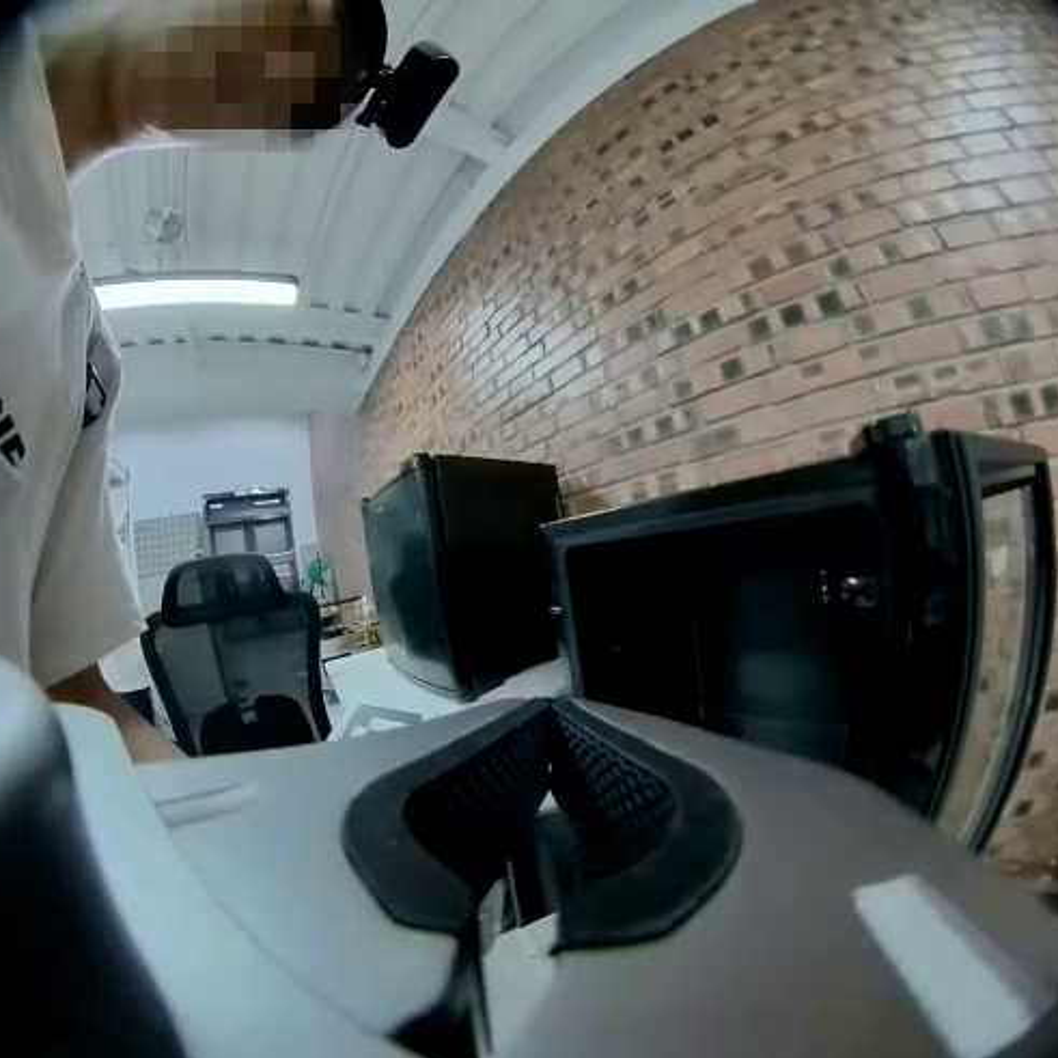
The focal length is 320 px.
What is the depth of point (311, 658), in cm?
75.4
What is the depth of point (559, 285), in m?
0.767
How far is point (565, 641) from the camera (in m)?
0.392
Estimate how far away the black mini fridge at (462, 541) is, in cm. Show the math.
Physical size: about 45.2 cm
Opposite edges: (462, 457), (462, 697)
Size in the image = 697 - 457 = 240 px
Depth = focal length * physical size / size in the image = 320 * 45.2 / 240 = 60.3 cm
